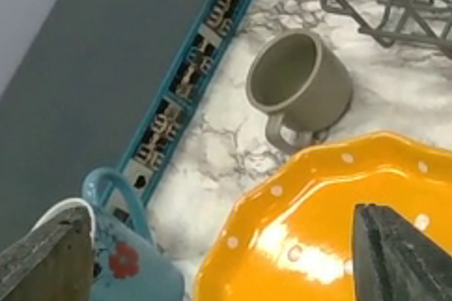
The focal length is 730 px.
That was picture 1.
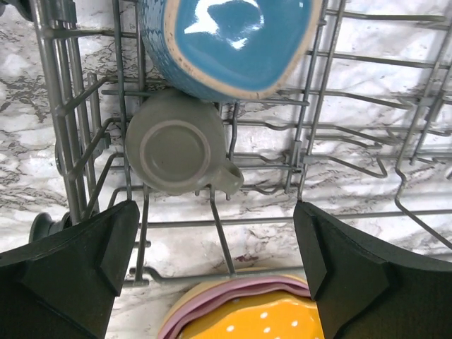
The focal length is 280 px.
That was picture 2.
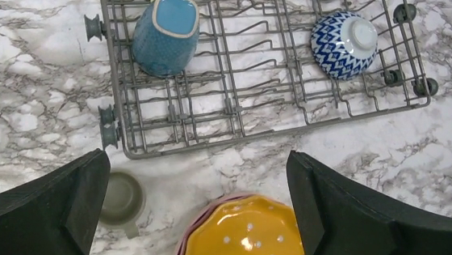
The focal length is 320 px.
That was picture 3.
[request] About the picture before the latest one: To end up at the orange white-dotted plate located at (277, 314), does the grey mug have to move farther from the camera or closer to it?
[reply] farther
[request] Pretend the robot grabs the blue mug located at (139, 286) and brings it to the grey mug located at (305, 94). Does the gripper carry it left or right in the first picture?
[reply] right
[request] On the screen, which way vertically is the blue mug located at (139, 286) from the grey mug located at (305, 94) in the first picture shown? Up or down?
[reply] down
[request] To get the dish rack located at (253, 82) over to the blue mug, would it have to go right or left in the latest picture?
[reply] left
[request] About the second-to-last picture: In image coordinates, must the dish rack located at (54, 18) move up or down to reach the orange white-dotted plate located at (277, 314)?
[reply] down
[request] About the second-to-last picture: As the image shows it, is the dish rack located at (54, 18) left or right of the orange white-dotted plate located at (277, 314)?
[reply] left
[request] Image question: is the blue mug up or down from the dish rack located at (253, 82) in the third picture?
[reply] up
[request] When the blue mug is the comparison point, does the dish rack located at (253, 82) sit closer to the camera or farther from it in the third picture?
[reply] farther
